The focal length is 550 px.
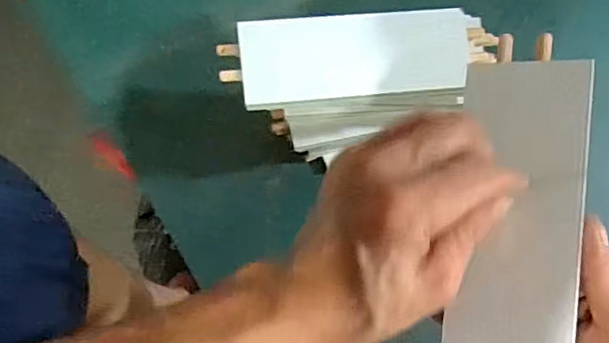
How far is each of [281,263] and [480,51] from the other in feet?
0.990

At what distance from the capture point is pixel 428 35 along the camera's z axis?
0.445 meters

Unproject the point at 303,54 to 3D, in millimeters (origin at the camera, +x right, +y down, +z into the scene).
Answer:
(2, -90, 444)

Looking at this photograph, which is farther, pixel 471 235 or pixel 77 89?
pixel 77 89

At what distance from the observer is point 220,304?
0.833 feet

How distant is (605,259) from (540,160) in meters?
0.059

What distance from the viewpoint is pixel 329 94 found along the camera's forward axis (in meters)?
0.436

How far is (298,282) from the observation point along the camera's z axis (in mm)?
242

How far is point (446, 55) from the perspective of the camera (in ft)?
1.432

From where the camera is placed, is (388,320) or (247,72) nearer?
(388,320)

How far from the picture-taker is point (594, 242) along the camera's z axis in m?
0.253

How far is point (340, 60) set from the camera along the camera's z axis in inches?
17.49

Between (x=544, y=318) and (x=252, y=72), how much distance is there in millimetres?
280

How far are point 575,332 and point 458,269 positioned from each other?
73 mm

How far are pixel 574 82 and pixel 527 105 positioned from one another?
0.024 m

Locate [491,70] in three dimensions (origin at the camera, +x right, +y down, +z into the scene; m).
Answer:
(0.098, -0.053, 0.283)

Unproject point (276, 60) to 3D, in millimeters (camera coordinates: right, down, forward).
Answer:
(-19, -84, 440)

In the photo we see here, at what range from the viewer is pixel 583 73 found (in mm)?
261

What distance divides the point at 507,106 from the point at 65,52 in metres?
0.519

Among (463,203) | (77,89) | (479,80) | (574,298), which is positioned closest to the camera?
(463,203)

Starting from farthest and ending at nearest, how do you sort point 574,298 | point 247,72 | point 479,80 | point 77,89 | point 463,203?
point 77,89 → point 247,72 → point 479,80 → point 574,298 → point 463,203

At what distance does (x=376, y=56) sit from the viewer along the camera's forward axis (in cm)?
44.3

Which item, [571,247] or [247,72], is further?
[247,72]
